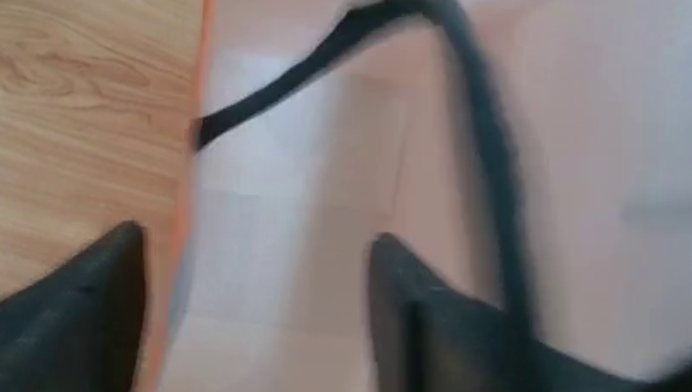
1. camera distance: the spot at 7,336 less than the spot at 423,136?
Yes.
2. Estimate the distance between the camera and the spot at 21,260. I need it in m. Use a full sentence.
The range from the camera to the spot at 21,260 is 0.357m.
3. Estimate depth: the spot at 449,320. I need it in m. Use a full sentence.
The camera is separated from the spot at 449,320 by 0.096m.
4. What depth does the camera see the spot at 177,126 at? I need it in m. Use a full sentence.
From the viewpoint of this photo, the spot at 177,126 is 0.375m away.
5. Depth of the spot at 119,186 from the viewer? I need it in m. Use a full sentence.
Looking through the camera, the spot at 119,186 is about 0.368m away.
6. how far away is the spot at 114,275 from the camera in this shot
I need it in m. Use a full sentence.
From the viewpoint of this photo, the spot at 114,275 is 0.117m away.
